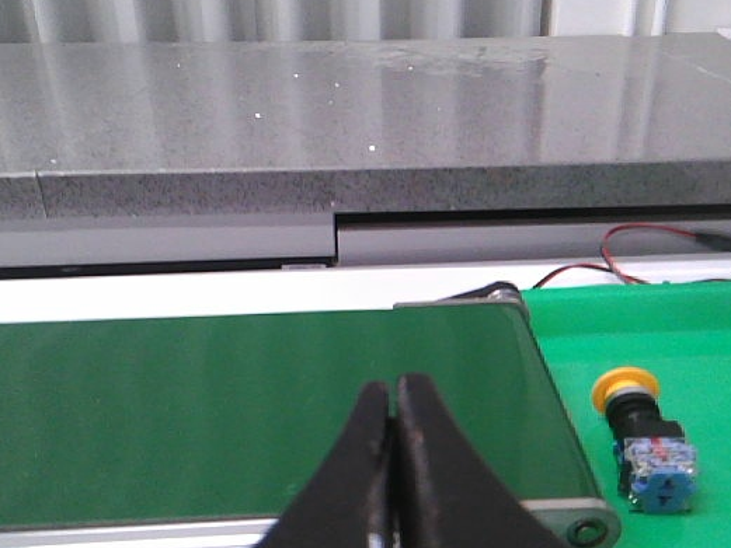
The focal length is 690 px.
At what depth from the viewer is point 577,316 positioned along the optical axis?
488 mm

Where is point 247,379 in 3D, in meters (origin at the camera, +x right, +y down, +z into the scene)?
(-0.059, 0.052, 0.351)

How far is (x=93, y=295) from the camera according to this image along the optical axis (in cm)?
57.0

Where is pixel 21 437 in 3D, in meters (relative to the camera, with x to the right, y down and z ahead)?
(-0.153, 0.073, 0.319)

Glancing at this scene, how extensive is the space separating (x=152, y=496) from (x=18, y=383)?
0.378ft

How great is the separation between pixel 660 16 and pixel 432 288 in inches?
30.10

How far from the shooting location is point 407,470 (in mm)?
88

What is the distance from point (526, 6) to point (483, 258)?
2.012 ft

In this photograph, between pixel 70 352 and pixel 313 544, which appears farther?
pixel 70 352

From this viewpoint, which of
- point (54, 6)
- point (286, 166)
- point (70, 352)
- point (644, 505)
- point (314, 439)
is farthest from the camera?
point (54, 6)

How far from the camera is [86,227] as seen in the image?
0.57 meters

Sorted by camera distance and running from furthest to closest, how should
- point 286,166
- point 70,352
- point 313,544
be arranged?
point 286,166, point 70,352, point 313,544

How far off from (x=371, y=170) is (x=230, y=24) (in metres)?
0.61

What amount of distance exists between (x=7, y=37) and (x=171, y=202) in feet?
2.32

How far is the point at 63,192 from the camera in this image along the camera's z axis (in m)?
0.54

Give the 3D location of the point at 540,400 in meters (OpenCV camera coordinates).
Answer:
(0.084, 0.060, 0.330)

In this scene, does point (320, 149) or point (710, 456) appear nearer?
point (710, 456)

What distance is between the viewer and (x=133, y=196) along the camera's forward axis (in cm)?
54.7

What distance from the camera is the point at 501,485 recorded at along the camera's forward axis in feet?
0.27

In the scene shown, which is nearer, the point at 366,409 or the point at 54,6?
the point at 366,409

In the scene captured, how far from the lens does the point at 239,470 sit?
0.30 meters

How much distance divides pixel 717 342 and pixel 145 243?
446 millimetres

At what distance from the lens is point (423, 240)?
1.950 feet
